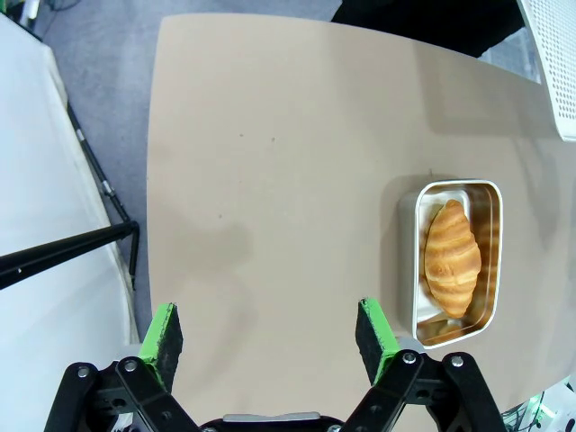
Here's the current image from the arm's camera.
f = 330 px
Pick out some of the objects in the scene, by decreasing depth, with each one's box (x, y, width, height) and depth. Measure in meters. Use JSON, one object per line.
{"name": "white fabric panel", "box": [0, 15, 136, 416], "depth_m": 0.773}
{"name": "black metal stand", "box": [0, 104, 140, 186], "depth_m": 0.369}
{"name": "silver metal tray", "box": [399, 179, 103, 169], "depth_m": 0.341}
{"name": "golden brown croissant", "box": [424, 200, 58, 118], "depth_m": 0.325}

